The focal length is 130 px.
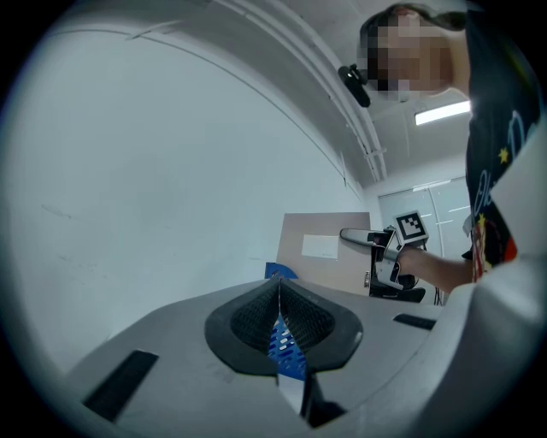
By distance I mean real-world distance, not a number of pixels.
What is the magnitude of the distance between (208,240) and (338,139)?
2521 mm

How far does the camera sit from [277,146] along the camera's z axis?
29.02 inches

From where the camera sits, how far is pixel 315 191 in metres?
0.968

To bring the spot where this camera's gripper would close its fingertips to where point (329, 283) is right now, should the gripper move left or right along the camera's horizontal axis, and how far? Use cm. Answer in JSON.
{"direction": "right", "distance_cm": 11.9}

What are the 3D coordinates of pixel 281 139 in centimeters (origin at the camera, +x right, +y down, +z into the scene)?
(4.3, -51.9, 77.8)

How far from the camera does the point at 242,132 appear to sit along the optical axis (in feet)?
1.868

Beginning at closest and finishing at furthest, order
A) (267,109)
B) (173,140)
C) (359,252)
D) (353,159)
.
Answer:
(359,252)
(173,140)
(267,109)
(353,159)

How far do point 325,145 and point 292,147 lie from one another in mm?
868

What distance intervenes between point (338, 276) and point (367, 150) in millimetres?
2300

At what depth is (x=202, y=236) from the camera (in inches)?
15.53

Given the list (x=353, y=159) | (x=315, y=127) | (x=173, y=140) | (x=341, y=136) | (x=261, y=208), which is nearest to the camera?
(x=173, y=140)

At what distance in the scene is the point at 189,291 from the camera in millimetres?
328

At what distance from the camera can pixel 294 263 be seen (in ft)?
1.073

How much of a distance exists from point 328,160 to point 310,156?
1.447ft

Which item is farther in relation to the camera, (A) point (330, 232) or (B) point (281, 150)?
(B) point (281, 150)

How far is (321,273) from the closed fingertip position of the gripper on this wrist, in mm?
221

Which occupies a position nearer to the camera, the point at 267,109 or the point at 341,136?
the point at 267,109

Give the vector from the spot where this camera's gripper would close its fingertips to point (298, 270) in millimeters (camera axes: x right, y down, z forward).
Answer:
(52, 82, 204)

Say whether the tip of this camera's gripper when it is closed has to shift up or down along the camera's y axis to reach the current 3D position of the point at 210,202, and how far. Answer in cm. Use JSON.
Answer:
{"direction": "up", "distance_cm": 11.0}

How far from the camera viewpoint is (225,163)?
1.608 feet

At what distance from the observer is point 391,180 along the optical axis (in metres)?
2.175

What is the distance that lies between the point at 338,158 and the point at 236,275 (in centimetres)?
198.5

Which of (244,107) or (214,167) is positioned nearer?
(214,167)

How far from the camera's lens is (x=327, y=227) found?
1.046ft

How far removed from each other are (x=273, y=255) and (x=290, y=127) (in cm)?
93.9

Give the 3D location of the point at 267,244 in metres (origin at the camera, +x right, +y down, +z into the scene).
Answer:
(-0.036, 0.118, 0.573)

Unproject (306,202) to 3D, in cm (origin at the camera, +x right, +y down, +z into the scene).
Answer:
(21.0, -10.6, 85.2)
